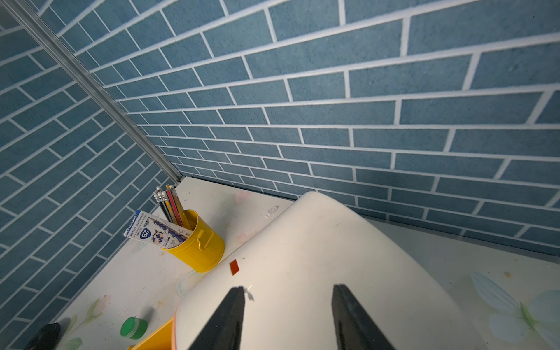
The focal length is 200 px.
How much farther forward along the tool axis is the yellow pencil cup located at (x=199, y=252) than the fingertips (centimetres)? Around 25.4 centimetres forward.
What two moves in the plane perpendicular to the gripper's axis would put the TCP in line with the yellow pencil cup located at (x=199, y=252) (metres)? Shift 0.185 metres to the left and 0.231 metres down.
